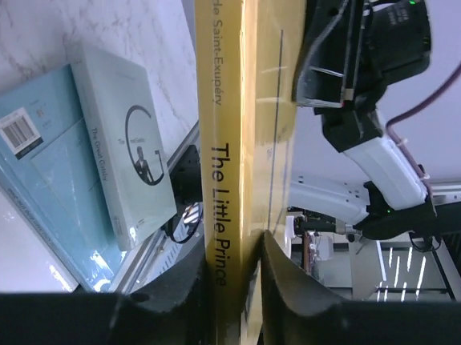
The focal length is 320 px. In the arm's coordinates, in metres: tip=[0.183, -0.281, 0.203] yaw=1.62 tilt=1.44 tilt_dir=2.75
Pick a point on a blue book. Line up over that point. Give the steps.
Blue book: pixel (35, 148)
Where the gripper would land: left of the image
Error right in the image ≈ 0.047 m
Error up in the image ≈ 0.085 m
Image right, in the arm's axes = (cos(yaw), sin(yaw)) = (cos(1.62), sin(1.62)) = (-0.049, 0.999)
Image up, in the arm's axes = (-sin(yaw), cos(yaw)) = (-0.999, -0.049)
Move = error right · image right + error up · image up = 0.047 · (-0.049, 0.999) + 0.085 · (-0.999, -0.049) = (-0.087, 0.043) m
New position = tip + move = (0.183, -0.281) + (-0.087, 0.043) = (0.096, -0.238) m
Length of the move = √((-0.087)² + 0.043²) = 0.097 m
Lined up before the move (within 0.02 m)? 0.097 ≥ 0.02, so no
